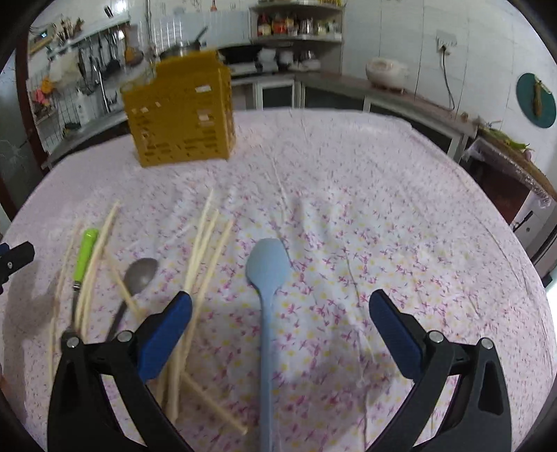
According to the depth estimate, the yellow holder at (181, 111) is 9.3 inches from the camera.
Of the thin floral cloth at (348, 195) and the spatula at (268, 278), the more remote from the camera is the thin floral cloth.
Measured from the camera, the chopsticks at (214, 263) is 6.6 inches away.
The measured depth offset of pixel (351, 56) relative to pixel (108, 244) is 41.7 inches.
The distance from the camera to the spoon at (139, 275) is 6.1 inches.
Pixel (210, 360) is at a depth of 4.5 inches.
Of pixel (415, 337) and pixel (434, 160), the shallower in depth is pixel (415, 337).
